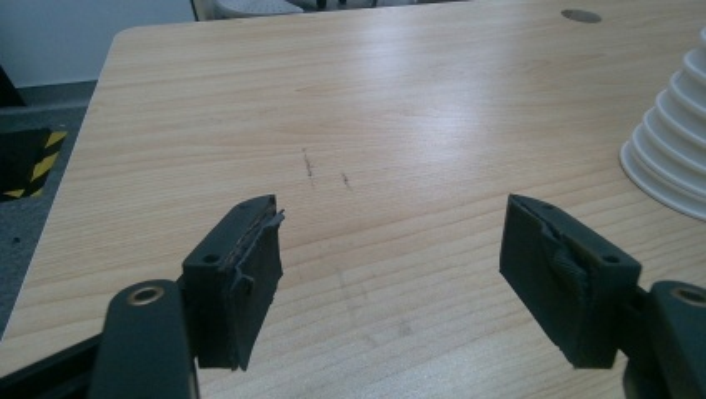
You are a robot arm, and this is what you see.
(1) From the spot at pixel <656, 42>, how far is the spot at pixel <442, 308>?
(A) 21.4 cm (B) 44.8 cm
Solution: B
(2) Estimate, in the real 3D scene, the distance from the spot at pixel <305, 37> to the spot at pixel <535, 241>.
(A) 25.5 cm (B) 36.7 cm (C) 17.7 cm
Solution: B
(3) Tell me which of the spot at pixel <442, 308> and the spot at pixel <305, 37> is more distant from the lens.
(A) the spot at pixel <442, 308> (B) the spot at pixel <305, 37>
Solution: B
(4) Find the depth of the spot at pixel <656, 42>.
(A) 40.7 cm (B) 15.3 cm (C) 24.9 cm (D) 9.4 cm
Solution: A
